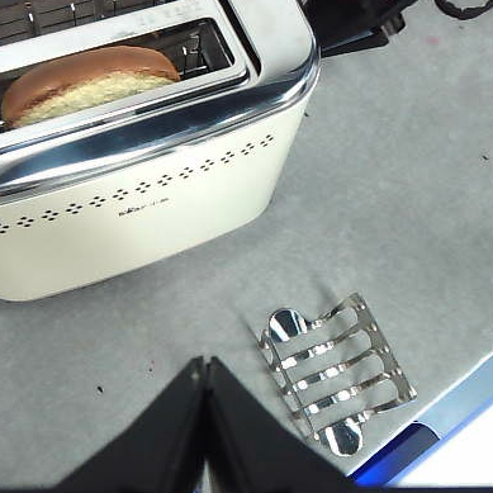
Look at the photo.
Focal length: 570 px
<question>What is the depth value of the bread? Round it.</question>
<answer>about 30 centimetres</answer>
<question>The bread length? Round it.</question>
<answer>about 9 centimetres</answer>
